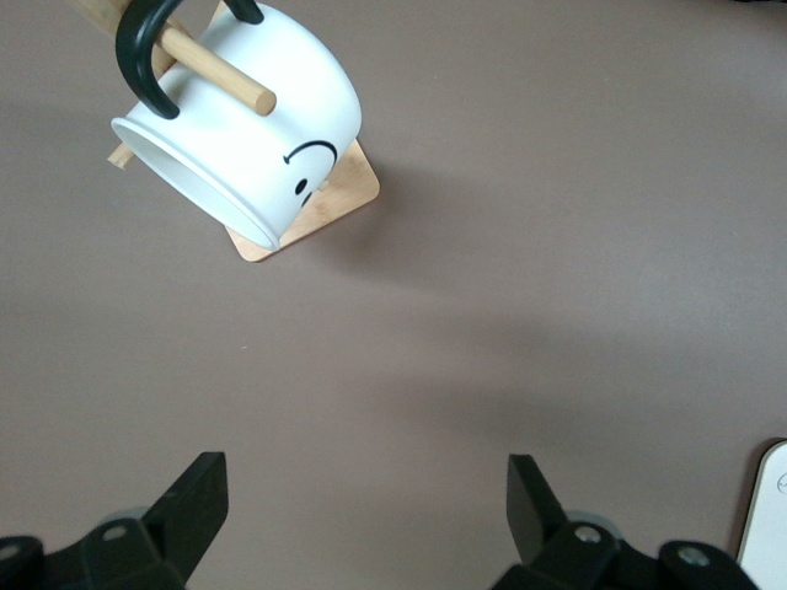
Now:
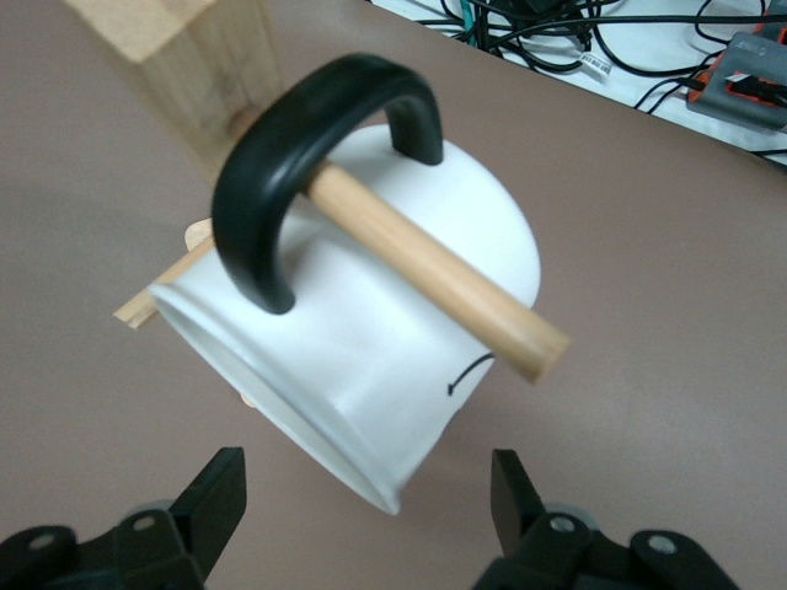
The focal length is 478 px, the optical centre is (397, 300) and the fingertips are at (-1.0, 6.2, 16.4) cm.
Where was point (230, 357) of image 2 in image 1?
[162, 158]
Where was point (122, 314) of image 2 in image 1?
[112, 158]
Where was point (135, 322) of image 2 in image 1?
[121, 163]
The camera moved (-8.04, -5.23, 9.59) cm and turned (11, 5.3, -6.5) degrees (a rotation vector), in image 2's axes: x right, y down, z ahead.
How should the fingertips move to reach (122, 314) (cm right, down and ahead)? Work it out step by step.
In image 1: (112, 158)
Lens distortion: small
With the camera's turn undone = (112, 158) rotated by (-11, -5.3, 6.5) degrees = (77, 214)
Shift in y = 214 - 314 = -100 px
Pixels from centre = 214 - 300 = -86 px
Depth = (focal length * move down - pixels from centre * move ahead) / shift = (478 * (-5.23) - (-86) * 9.59) / (-100) = (-2499.94 - (-824.74)) / (-100) = -1675.2 / (-100) = 16.8 cm
Right of the camera = (x - centre x) * depth / focal length = (122 - 397) * 16.8 / 478 = -9.7 cm
Down from the camera = (y - centre y) * depth / focal length = (314 - 300) * 16.8 / 478 = 0.5 cm
From the fingertips = (right, down, depth) - fingertips = (-9.7, 0.5, 16.8) - (-1.0, 6.2, 16.4) = (-8.7, -5.7, 0.4) cm
Between the fingers? no
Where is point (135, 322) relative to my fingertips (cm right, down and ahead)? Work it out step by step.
In image 1: (121, 163)
Lens distortion: small
With the camera's turn undone = (121, 163) rotated by (-11, -5.3, 6.5) degrees = (85, 220)
Shift in y = 220 - 322 = -102 px
Pixels from centre = 220 - 300 = -80 px
Depth = (focal length * move down - pixels from centre * move ahead) / shift = (478 * (-5.23) - (-80) * 9.59) / (-102) = (-2499.94 - (-767.2)) / (-102) = -1732.74 / (-102) = 17.0 cm
Right of the camera = (x - centre x) * depth / focal length = (135 - 397) * 17.0 / 478 = -9.3 cm
Down from the camera = (y - centre y) * depth / focal length = (322 - 300) * 17.0 / 478 = 0.8 cm
From the fingertips = (right, down, depth) - fingertips = (-9.3, 0.8, 17.0) - (-1.0, 6.2, 16.4) = (-8.3, -5.4, 0.6) cm
Between the fingers? no
